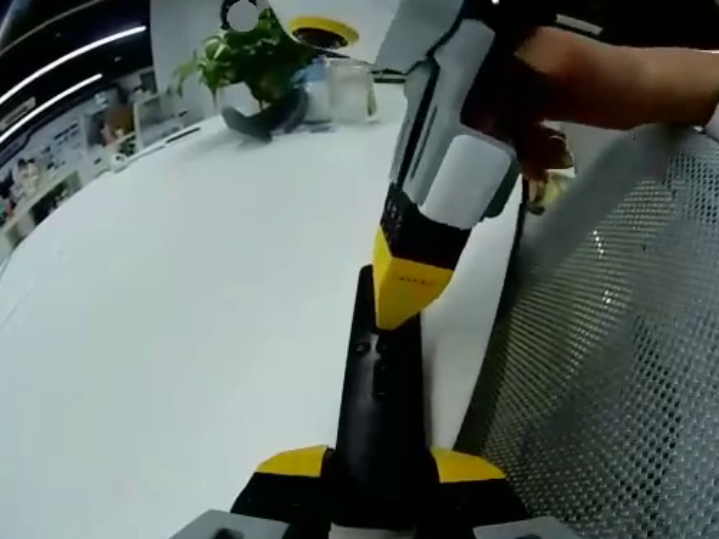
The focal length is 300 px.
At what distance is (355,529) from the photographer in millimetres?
89

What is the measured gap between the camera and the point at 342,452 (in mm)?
102

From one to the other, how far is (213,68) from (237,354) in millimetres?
608

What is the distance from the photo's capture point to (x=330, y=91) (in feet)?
1.727

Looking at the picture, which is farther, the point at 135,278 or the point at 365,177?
the point at 365,177

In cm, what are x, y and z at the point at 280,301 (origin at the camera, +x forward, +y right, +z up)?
(19.4, -5.2, -2.0)

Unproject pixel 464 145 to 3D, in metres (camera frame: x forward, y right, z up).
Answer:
(0.081, 0.030, 0.037)

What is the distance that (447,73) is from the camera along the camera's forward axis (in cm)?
8.0

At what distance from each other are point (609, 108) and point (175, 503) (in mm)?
264

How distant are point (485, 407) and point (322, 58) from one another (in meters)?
0.649

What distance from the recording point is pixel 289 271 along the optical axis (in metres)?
0.218

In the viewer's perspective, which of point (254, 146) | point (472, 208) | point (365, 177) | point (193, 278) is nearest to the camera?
point (472, 208)

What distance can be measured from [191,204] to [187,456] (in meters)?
0.311

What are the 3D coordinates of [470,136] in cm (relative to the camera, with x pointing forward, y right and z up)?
(8.0, 3.2, 4.0)

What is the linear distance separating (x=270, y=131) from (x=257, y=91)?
0.103m

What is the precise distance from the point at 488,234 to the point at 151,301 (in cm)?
28.6

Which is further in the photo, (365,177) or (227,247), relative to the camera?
(365,177)

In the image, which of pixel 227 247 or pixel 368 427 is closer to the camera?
pixel 368 427

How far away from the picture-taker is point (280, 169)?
15.15 inches

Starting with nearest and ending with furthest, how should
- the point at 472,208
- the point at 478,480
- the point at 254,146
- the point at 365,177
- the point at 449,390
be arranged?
the point at 478,480
the point at 472,208
the point at 449,390
the point at 365,177
the point at 254,146

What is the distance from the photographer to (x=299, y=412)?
135mm

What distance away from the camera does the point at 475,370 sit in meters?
0.145

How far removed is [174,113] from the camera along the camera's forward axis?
2.109m
